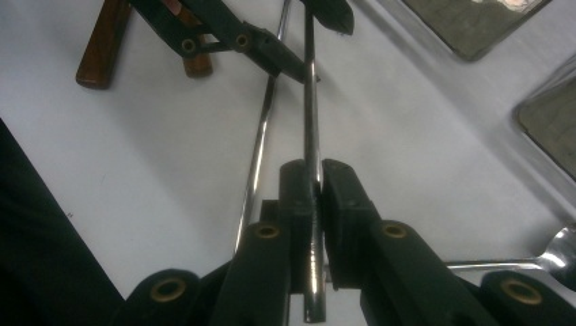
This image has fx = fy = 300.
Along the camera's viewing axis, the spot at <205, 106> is 18 centimetres out.
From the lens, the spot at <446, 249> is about 17 centimetres away.
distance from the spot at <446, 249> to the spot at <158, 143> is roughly 18 centimetres
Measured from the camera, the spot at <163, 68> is 18 centimetres away.
